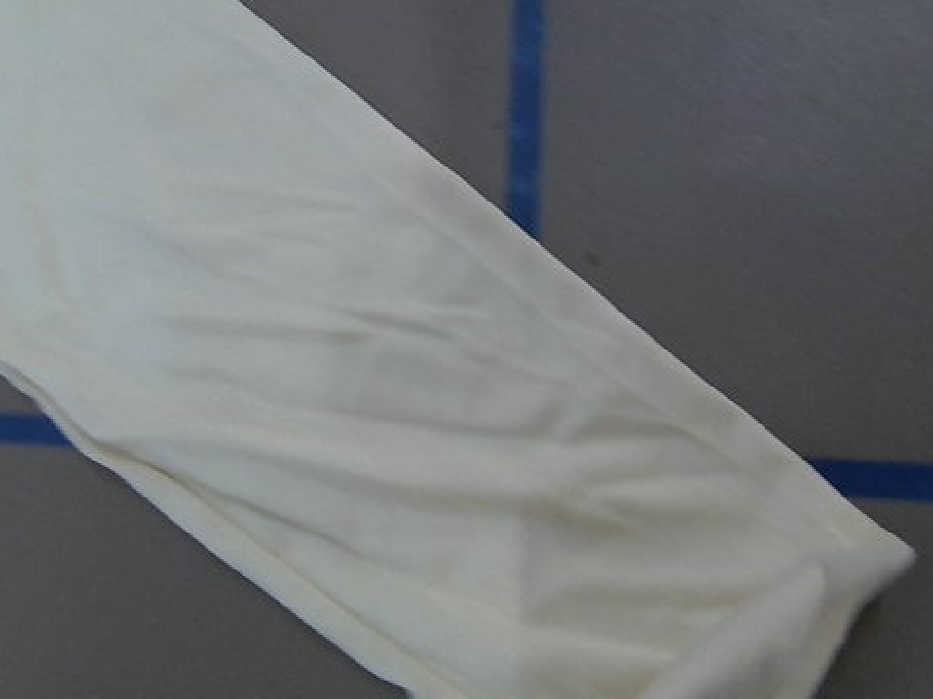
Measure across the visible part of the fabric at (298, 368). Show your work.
Physical span ≈ 13.5 cm
Edges: (178, 522), (452, 173)
Span in the image = √((452 - 178)² + (522 - 173)²) = 444 px
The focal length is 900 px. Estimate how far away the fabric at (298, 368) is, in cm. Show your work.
Depth = focal length · physical span / span in the image = 900 · 13.5 / 444 = 27.4 cm
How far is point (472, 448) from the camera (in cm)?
25.9
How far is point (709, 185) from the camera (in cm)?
25.0
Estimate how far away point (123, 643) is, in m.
0.28
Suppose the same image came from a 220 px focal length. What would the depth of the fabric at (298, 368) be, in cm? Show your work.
Depth = focal length · physical span / span in the image = 220 · 13.5 / 444 = 6.7 cm
